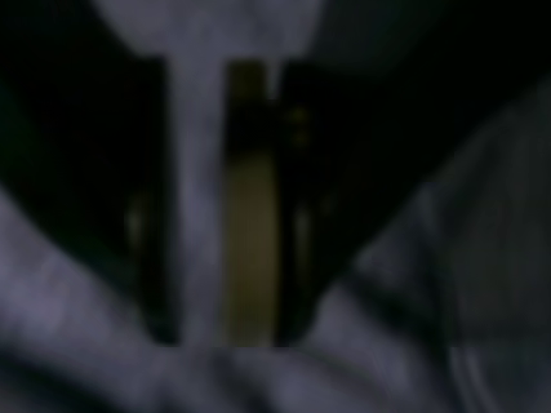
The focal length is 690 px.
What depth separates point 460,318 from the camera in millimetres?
152

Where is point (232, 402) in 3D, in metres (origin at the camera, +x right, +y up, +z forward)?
(-0.009, -0.043, 0.150)

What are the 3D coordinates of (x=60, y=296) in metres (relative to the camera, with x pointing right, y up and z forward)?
(-0.047, -0.020, 0.146)

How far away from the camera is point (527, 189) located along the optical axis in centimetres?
16.3

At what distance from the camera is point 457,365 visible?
0.149 meters

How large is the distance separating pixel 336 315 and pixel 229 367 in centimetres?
2.6

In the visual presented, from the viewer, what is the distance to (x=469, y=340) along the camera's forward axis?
0.491 ft

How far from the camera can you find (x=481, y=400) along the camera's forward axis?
0.485 ft

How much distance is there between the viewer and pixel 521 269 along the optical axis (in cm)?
15.8

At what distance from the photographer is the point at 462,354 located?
150 millimetres

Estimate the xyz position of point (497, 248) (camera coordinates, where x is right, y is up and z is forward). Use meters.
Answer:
(0.049, -0.010, 0.159)

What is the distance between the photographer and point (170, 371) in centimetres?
14.8

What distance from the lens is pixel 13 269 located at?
147 mm
